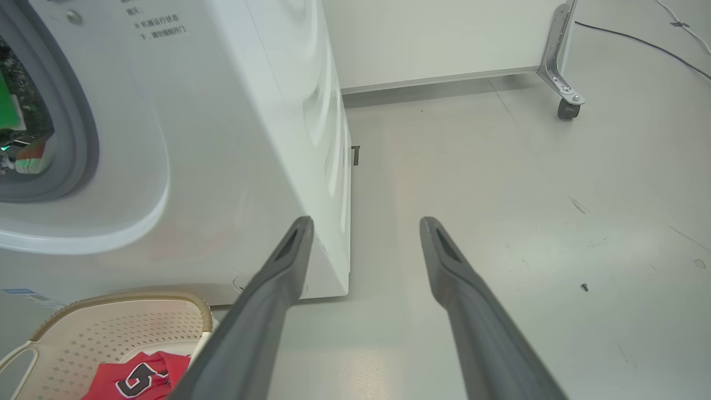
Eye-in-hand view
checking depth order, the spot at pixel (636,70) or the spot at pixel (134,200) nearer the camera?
The spot at pixel (134,200)
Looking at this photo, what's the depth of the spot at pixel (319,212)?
Around 12.2 inches
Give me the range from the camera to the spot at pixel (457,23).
Around 25.8 inches
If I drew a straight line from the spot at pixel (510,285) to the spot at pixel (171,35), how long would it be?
Around 20.2 inches
